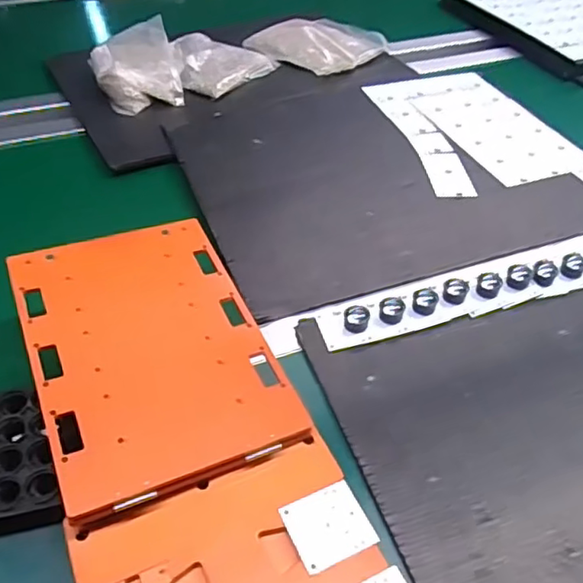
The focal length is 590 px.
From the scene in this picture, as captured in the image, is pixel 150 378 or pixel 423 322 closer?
pixel 150 378

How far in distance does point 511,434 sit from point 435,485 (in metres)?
0.075

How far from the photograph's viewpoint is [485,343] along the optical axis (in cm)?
50.8

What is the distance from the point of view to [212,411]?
394mm

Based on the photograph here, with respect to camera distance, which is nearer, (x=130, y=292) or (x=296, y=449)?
(x=296, y=449)

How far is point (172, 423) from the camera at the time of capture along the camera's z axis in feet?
1.262

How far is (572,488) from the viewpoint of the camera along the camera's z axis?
1.347ft

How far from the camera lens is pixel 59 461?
0.360 m

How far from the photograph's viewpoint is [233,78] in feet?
2.684

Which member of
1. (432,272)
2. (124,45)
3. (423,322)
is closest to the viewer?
(423,322)

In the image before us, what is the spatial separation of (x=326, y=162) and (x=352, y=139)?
0.060 m

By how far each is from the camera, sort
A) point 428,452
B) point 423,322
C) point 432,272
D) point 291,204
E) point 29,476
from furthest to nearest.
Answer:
point 291,204 > point 432,272 > point 423,322 > point 428,452 > point 29,476

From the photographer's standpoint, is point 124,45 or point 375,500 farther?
point 124,45

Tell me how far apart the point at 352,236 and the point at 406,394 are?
0.204 meters

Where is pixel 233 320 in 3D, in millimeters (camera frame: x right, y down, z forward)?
(-45, 22, 454)

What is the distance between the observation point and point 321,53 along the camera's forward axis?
86.8 centimetres

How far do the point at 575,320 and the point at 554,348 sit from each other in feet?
0.146

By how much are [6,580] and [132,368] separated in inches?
5.85

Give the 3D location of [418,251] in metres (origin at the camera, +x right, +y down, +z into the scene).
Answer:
(0.129, -0.041, 0.600)

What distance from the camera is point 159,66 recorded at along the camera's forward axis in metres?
0.798

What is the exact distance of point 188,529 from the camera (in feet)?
1.179

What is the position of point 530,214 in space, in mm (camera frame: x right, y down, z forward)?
(258, -83, 638)

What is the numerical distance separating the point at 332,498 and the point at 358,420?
8.6cm
